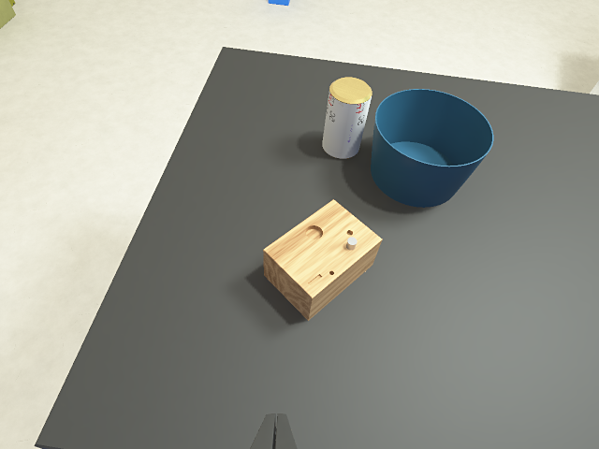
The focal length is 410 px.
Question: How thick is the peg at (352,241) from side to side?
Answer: 12 millimetres.

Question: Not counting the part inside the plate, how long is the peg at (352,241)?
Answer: 12 millimetres.

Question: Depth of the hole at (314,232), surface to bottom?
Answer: 8 millimetres.

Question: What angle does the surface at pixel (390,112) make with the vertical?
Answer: 7 degrees.

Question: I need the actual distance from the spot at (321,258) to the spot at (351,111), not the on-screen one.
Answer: 249 millimetres.

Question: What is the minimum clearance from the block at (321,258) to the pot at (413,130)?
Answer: 108 millimetres.

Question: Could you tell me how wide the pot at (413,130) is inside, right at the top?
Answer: 173 millimetres.

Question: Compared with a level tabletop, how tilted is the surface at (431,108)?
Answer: 83 degrees.

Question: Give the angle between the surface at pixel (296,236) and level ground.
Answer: 0 degrees.

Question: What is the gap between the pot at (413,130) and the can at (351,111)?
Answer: 14 millimetres.

